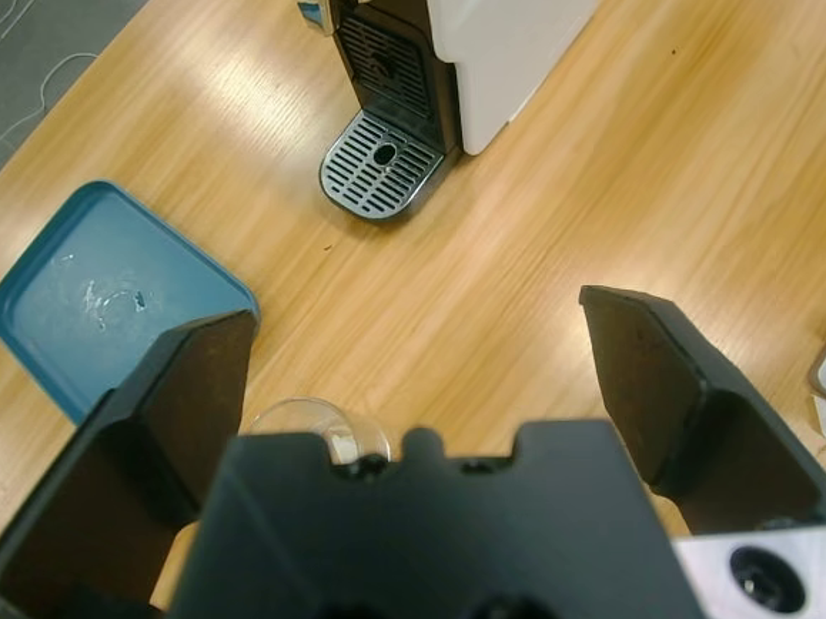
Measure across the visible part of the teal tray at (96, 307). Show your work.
Real span ≈ 17.5 cm
Edge pixels: (31, 374), (184, 238)
Span in the image = √((184 - 31)² + (374 - 238)²) = 205 px
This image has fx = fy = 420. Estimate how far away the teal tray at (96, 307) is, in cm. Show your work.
Distance from the camera = focal length · real span / span in the image = 420 · 17.5 / 205 = 35.9 cm
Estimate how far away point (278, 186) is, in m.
0.366
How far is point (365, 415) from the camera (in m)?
0.309
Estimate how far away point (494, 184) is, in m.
0.334
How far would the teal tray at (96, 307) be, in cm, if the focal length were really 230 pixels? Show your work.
Distance from the camera = focal length · real span / span in the image = 230 · 17.5 / 205 = 19.6 cm
